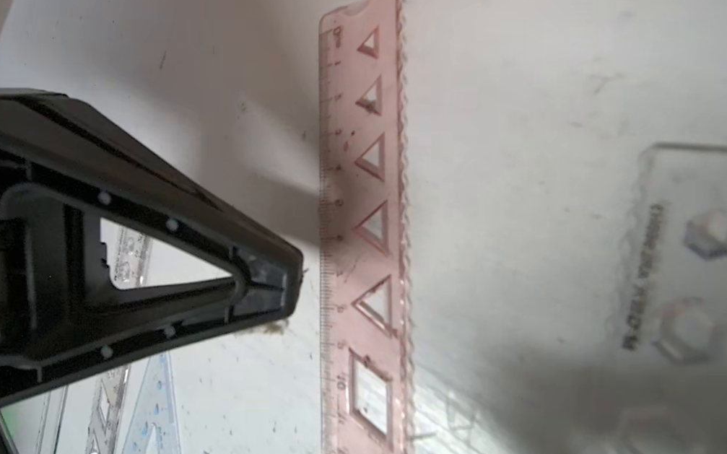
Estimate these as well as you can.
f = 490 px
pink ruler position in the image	(365, 262)
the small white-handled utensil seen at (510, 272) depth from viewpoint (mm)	Not in view.
